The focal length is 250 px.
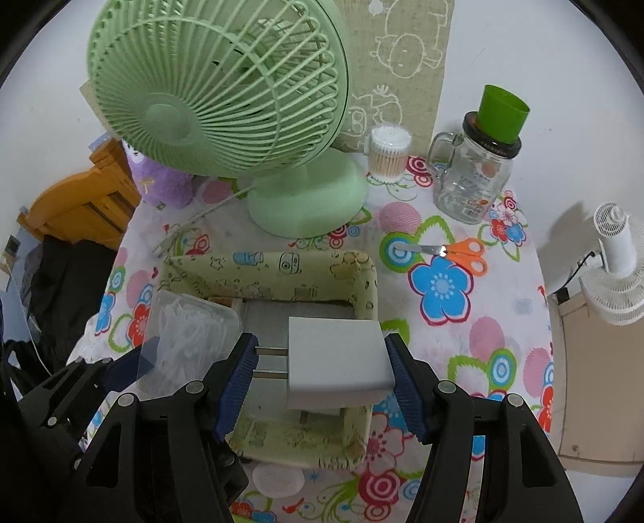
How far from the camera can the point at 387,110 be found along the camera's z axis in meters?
0.295

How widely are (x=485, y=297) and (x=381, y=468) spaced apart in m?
0.230

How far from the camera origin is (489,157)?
0.628ft

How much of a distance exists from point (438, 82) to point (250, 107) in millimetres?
295

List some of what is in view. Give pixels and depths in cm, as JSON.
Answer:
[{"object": "white plug adapter", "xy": [338, 358], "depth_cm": 9.8}, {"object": "green desk fan", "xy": [217, 89], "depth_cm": 9.3}, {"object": "green cup", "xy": [503, 115], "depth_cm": 14.8}, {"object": "round white lid", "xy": [278, 479], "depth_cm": 18.4}, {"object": "box", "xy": [189, 334], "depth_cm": 12.8}, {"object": "basket", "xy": [274, 266], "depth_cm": 19.5}]

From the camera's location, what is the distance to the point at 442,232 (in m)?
0.294

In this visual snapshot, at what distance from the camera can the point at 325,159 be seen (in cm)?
33.3

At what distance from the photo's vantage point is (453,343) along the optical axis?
0.239m

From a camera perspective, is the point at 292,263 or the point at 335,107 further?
the point at 292,263

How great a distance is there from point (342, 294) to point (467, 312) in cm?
15.4

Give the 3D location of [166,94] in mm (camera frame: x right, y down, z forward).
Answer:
(-87, -103, 92)

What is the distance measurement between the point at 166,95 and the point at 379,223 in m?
0.274

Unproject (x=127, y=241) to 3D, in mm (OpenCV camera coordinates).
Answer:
(-358, -62, 357)

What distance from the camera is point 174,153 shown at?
0.151m

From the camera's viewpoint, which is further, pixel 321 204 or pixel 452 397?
pixel 321 204

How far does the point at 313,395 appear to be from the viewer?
0.090 meters

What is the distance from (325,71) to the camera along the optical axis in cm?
9.7

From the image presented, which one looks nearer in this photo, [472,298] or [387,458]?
[387,458]
